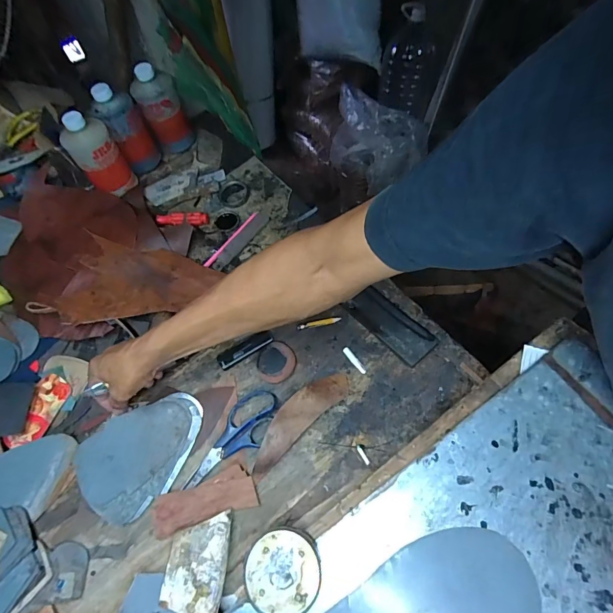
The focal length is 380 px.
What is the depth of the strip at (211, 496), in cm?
45.9
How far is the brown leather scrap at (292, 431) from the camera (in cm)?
48.2
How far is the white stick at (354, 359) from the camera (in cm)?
51.4
